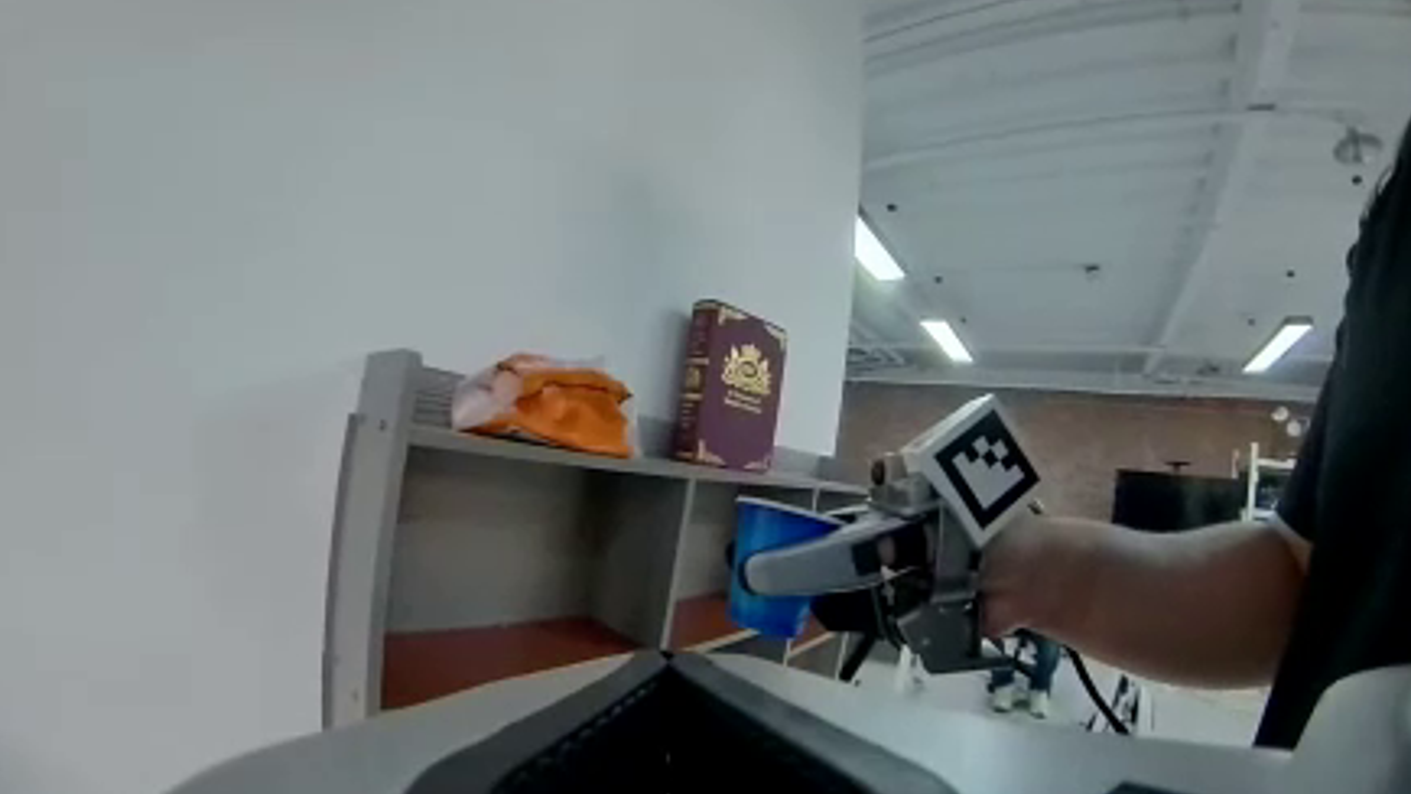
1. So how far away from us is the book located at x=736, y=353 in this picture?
About 0.679 metres
